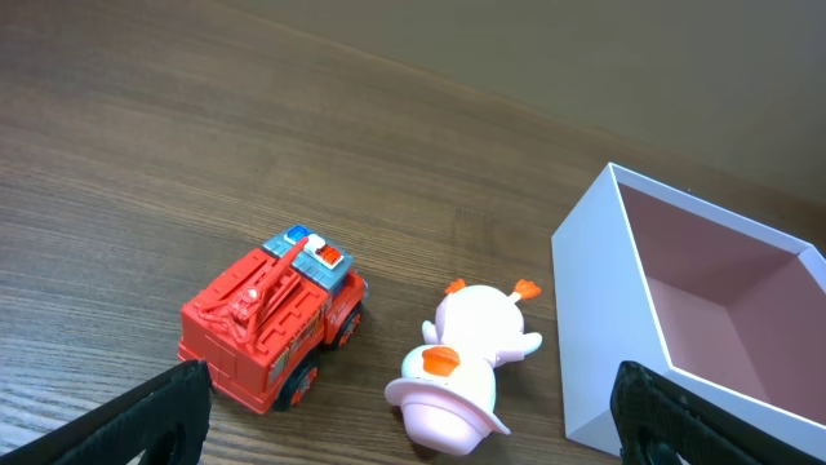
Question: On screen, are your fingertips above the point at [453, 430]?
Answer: yes

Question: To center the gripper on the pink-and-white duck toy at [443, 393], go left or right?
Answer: right

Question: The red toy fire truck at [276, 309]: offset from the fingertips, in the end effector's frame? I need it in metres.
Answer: left 0.059 metres, down 0.037 metres, forward 0.078 metres

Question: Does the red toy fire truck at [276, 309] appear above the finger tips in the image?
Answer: yes

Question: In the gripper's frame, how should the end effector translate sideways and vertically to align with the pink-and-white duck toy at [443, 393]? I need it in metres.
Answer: right 0.015 metres, down 0.084 metres

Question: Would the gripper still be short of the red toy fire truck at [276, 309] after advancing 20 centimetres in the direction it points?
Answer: no

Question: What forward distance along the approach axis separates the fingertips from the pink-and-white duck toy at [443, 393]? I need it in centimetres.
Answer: 7.5 centimetres

